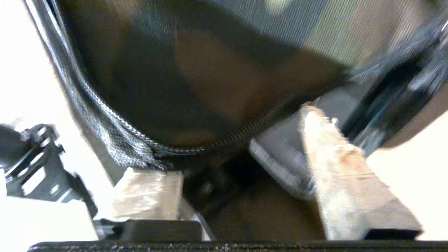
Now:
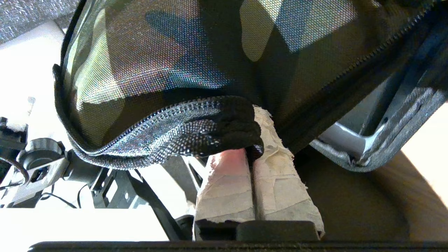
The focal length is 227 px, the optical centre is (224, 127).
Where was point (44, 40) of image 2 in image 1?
out of view
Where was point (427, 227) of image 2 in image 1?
out of view
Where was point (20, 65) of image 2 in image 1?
out of view
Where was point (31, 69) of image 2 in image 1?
out of view
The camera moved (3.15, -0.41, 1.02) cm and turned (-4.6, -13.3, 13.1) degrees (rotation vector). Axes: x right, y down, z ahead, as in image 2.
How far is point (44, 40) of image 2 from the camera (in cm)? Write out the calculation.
In image 1: out of view, so can't triangulate
Depth by eye ≈ 51.7 cm
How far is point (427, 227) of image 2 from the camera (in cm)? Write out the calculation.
In image 1: out of view, so can't triangulate
Depth by eye ≈ 38.4 cm
